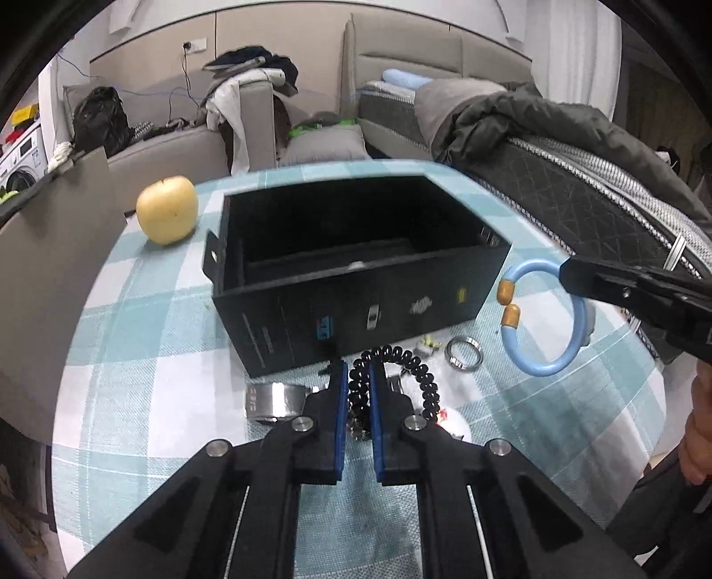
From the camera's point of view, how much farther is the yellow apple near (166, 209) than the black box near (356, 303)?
7.7 cm.
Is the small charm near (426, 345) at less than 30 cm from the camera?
Yep.
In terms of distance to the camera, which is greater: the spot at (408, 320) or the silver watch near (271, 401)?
The spot at (408, 320).
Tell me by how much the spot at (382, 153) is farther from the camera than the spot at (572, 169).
87.6 cm.
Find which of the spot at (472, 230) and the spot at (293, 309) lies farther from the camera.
The spot at (472, 230).
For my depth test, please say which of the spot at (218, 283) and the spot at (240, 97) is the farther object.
The spot at (240, 97).
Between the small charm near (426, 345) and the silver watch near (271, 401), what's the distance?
10.5 cm.
